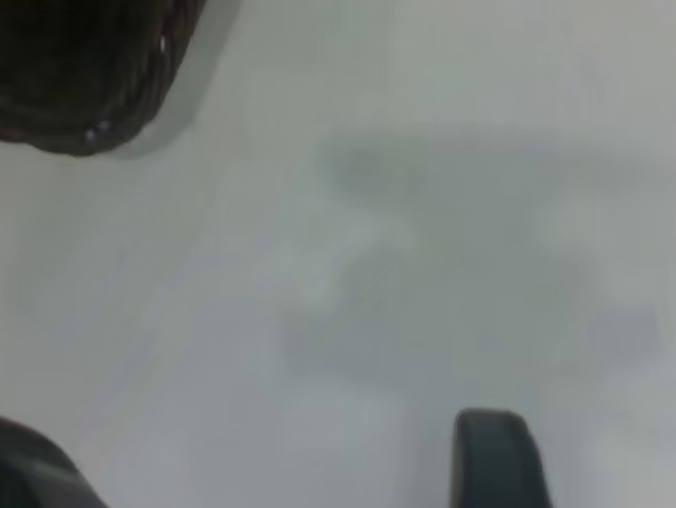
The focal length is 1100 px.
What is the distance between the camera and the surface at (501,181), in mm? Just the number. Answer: 490
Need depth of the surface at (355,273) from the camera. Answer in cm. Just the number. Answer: 49
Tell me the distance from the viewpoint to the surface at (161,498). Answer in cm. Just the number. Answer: 49
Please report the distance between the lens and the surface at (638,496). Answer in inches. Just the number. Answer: 20
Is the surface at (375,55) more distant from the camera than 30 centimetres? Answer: Yep.
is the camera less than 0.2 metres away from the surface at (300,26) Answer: Nope.
